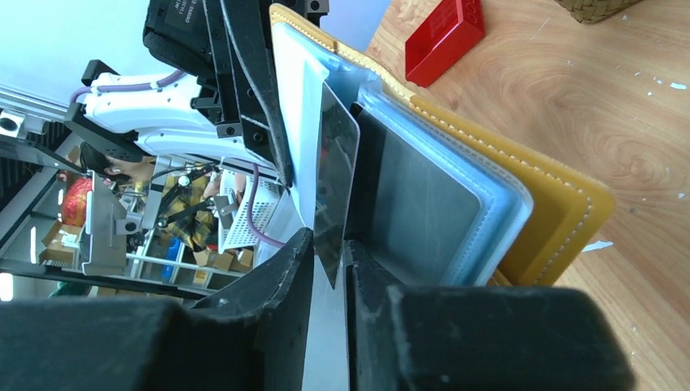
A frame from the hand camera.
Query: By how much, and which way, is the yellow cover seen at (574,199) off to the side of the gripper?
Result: Right by 58 millimetres.
